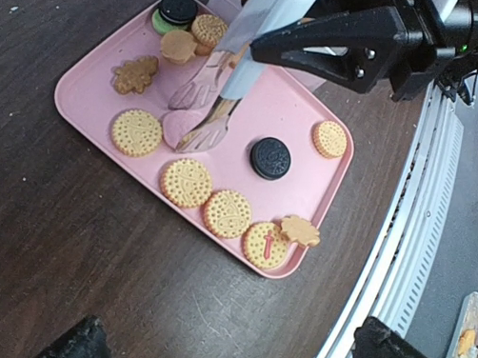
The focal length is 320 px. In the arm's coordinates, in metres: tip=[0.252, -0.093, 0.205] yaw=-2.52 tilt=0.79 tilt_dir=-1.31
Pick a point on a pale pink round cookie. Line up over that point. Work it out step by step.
Pale pink round cookie: at (175, 129)
Going straight down, the gripper lands at: (157, 291)
Gap right in the image ≈ 0.009 m
Gap up in the image ≈ 0.156 m
Image right, in the arm's axes = (cos(yaw), sin(yaw)) = (cos(-2.52), sin(-2.52)) = (-0.813, -0.582)
Image up, in the arm's axes = (-sin(yaw), cos(yaw)) = (0.582, -0.813)
Move = gap right × image right + gap up × image up = 0.009 × (-0.813, -0.582) + 0.156 × (0.582, -0.813) = (0.083, -0.132) m
Target = tip + move = (0.252, -0.093) + (0.083, -0.132) = (0.335, -0.225) m
Distance to move = √(0.083² + (-0.132)²) = 0.156 m
Already lined up (within 0.02 m)? 0.156 ≥ 0.02, so no
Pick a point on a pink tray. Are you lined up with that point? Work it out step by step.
Pink tray: at (291, 110)
Going straight down, the gripper lands at: (157, 291)
Gap right in the image ≈ 0.148 m
Gap up in the image ≈ 0.206 m
Image right, in the arm's axes = (cos(yaw), sin(yaw)) = (cos(-2.52), sin(-2.52)) = (-0.813, -0.582)
Image up, in the arm's axes = (-sin(yaw), cos(yaw)) = (0.582, -0.813)
Move = gap right × image right + gap up × image up = 0.148 × (-0.813, -0.582) + 0.206 × (0.582, -0.813) = (0.000, -0.254) m
Target = tip + move = (0.252, -0.093) + (0.000, -0.254) = (0.252, -0.347) m
Distance to move = √(0.000² + (-0.254)²) = 0.254 m
Lined up (within 0.02 m)? 0.254 ≥ 0.02, so no
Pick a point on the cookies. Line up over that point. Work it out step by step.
Cookies: at (187, 183)
Going straight down, the gripper lands at: (157, 291)
Gap right in the image ≈ 0.022 m
Gap up in the image ≈ 0.101 m
Image right, in the arm's axes = (cos(yaw), sin(yaw)) = (cos(-2.52), sin(-2.52)) = (-0.813, -0.582)
Image up, in the arm's axes = (-sin(yaw), cos(yaw)) = (0.582, -0.813)
Move = gap right × image right + gap up × image up = 0.022 × (-0.813, -0.582) + 0.101 × (0.582, -0.813) = (0.041, -0.095) m
Target = tip + move = (0.252, -0.093) + (0.041, -0.095) = (0.293, -0.188) m
Distance to move = √(0.041² + (-0.095)²) = 0.103 m
Already lined up (within 0.02 m)? 0.103 ≥ 0.02, so no
